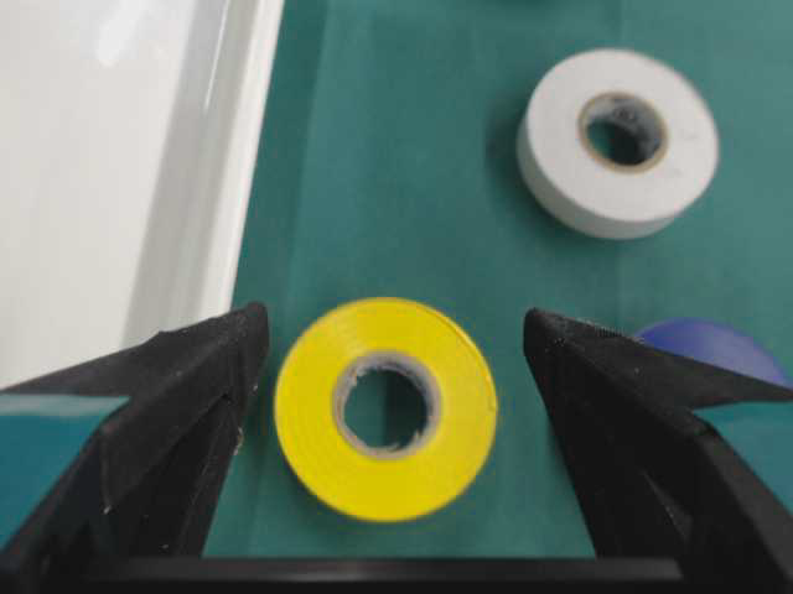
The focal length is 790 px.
Q: With the gripper opened to 6 cm, will the yellow tape roll at x=398, y=334 fit between the fingers? (yes/no)
A: no
Q: What's the z-distance of the yellow tape roll at x=398, y=334 from the camera? A rough figure will do.
A: 27 cm
Q: Width across the white roll at x=623, y=89, please. A rough figure will do.
A: 7 cm
Q: What depth would a depth sensor at the camera report for the white roll at x=623, y=89? A rough figure will do.
A: 31 cm
